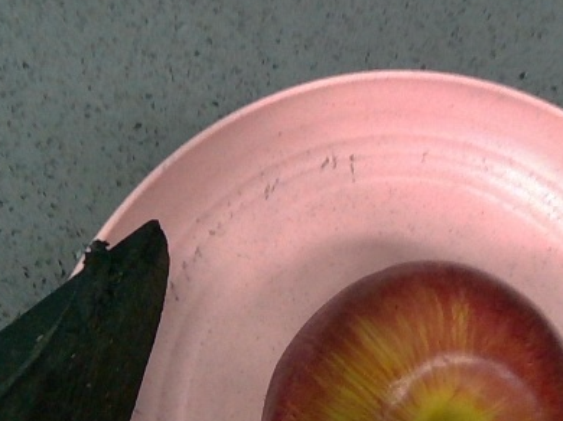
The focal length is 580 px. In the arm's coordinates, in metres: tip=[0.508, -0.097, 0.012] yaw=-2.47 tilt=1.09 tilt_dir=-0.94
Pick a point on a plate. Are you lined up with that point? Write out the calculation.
Plate: at (380, 153)
Going straight down, the gripper lands at: (382, 296)
Gap right in the picture ≈ 0.009 m
Gap up in the picture ≈ 0.067 m
Picture right, in the arm's axes = (cos(yaw), sin(yaw)) = (cos(-2.47), sin(-2.47)) = (-0.783, -0.622)
Picture up, in the arm's axes = (-sin(yaw), cos(yaw)) = (0.622, -0.783)
Move = gap right × picture right + gap up × picture up = 0.009 × (-0.783, -0.622) + 0.067 × (0.622, -0.783) = (0.035, -0.058) m
New position = tip + move = (0.508, -0.097) + (0.035, -0.058) = (0.543, -0.155) m
Length of the move = √(0.035² + (-0.058)²) = 0.068 m
Lined up (within 0.02 m)? 0.068 ≥ 0.02, so no
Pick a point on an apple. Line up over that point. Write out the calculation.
Apple: at (429, 385)
Going straight down, the gripper lands at: (382, 296)
Gap right in the picture ≈ 0.009 m
Gap up in the picture ≈ -0.019 m
Picture right, in the arm's axes = (cos(yaw), sin(yaw)) = (cos(-2.47), sin(-2.47)) = (-0.783, -0.622)
Picture up, in the arm's axes = (-sin(yaw), cos(yaw)) = (0.622, -0.783)
Move = gap right × picture right + gap up × picture up = 0.009 × (-0.783, -0.622) + (-0.019) × (0.622, -0.783) = (-0.019, 0.009) m
New position = tip + move = (0.508, -0.097) + (-0.019, 0.009) = (0.489, -0.088) m
Length of the move = √((-0.019)² + 0.009²) = 0.021 m
Already lined up (within 0.02 m)? 0.021 ≥ 0.02, so no
